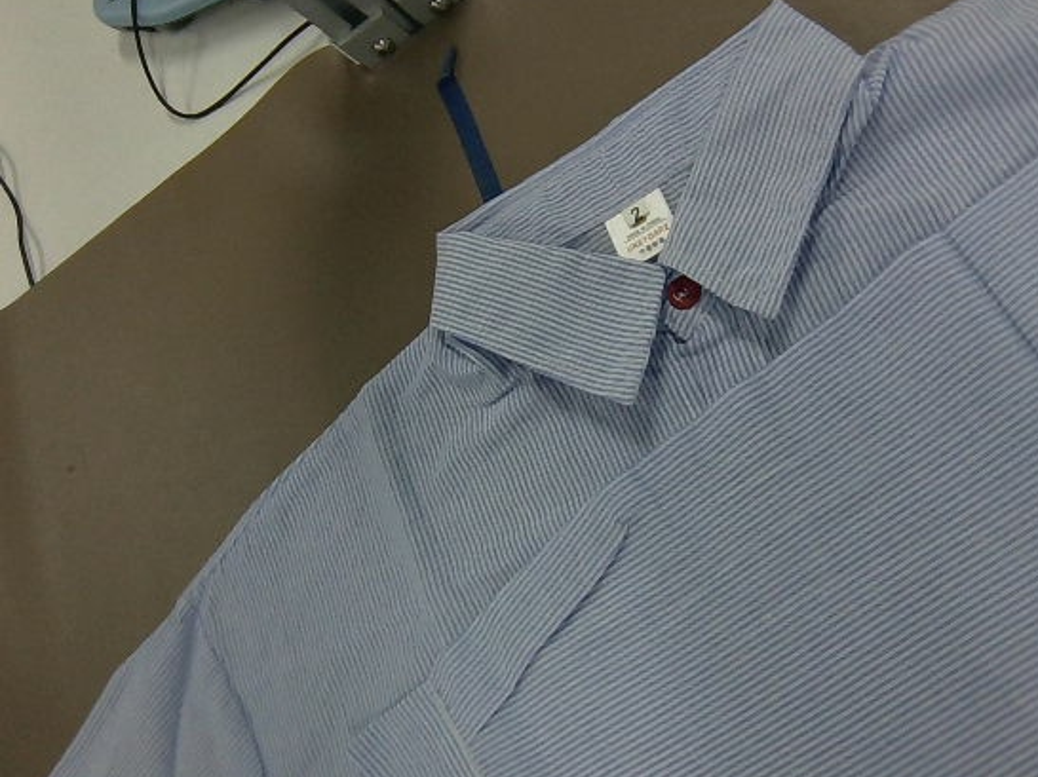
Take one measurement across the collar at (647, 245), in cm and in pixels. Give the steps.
Real size ≈ 15.6 cm
Endpoints: (494, 352), (845, 109)
Size in the image = √((845 − 494)² + (352 − 109)²) = 427 px
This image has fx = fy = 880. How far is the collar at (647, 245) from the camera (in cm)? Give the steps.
Depth = focal length × real size / size in the image = 880 × 15.6 / 427 = 32.1 cm
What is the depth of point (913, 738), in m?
0.27
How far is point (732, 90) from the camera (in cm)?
32.2
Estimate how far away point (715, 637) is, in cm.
30.5
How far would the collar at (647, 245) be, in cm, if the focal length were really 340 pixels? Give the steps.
Depth = focal length × real size / size in the image = 340 × 15.6 / 427 = 12.4 cm
